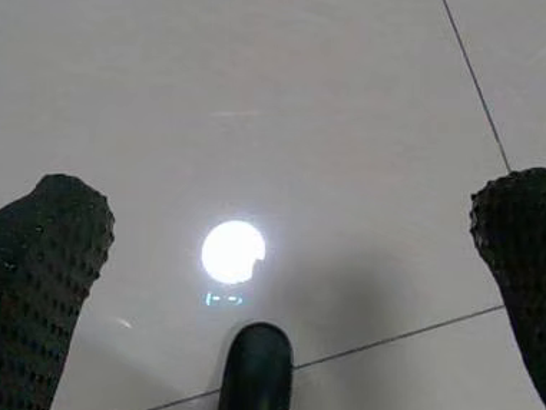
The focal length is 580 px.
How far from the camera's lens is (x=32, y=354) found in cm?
7.3

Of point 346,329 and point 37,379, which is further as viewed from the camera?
point 346,329

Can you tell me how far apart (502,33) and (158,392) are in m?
0.524

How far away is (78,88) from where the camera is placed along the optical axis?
2.036 feet

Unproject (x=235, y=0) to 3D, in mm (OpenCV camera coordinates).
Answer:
(-43, -229, 628)

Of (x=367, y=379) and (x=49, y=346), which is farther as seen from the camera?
(x=367, y=379)

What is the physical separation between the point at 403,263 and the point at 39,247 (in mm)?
549

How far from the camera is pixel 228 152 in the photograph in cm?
61.2

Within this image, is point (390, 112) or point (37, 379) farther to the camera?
point (390, 112)

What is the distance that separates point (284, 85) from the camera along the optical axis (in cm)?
62.0

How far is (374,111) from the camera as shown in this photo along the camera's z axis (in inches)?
24.29

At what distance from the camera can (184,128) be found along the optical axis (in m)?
0.615

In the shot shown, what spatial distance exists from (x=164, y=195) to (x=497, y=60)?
1.278 feet

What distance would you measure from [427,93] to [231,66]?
215mm

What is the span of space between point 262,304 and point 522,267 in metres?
0.515

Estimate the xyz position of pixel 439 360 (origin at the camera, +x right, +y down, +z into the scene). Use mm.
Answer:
(161, 150, 585)

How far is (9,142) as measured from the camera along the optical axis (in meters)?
0.614

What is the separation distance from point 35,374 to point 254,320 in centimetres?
52.8

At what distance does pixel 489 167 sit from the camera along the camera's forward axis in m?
0.612

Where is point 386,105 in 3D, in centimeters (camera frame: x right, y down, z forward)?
(12.0, -10.8, 61.8)

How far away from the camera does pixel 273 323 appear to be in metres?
0.594
